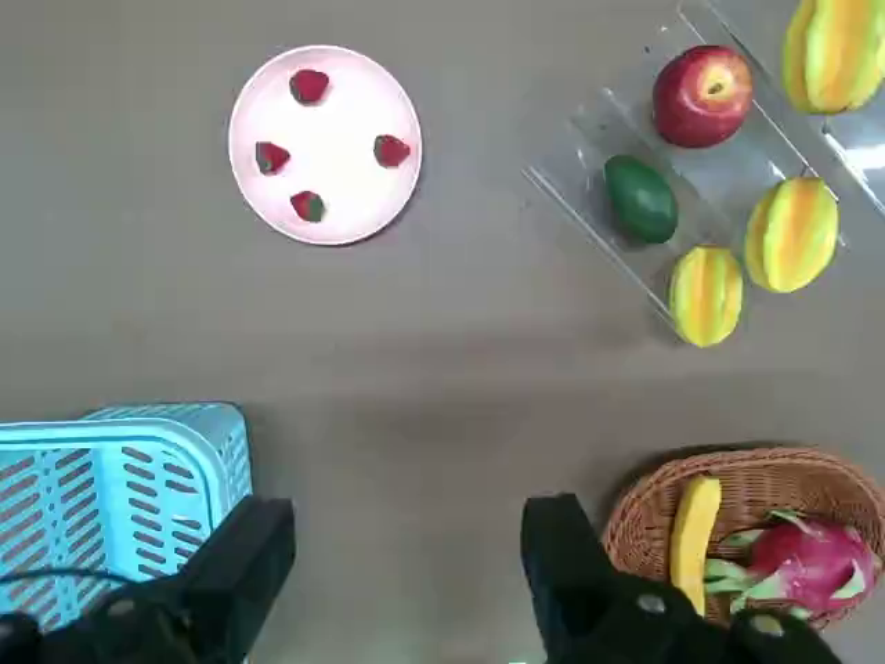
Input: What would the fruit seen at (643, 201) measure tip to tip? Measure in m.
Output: 0.087 metres.
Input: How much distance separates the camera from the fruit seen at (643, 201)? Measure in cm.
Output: 51.5 centimetres.
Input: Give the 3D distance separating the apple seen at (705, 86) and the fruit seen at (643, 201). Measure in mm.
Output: 114 millimetres.
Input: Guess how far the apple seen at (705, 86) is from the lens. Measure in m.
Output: 0.427 metres.
